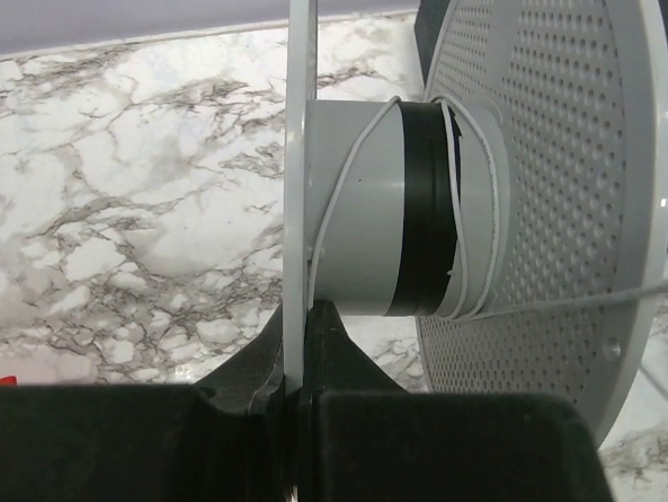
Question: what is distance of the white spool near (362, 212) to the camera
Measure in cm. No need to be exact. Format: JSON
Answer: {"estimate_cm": 13}

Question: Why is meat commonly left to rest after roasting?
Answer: Resting allows the juices to redistribute, so that less liquid is lost when the meat is carved.

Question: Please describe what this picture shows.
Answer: The picture shows dark gripper fingers at the rim of a large pale spool with a perforated flange and a thin white cord wound loosely around its core, above a white surface with grey marble-like veining.

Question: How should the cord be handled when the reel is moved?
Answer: The cord should be kept clear of the gripper fingers and free of sudden pulls so that it does not snag or tangle.

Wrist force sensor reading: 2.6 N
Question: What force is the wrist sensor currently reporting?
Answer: The wrist sensor is reporting a force of 2.6 N.

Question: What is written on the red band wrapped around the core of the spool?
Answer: The band around the core is black rather than red, and no writing is visible on it.

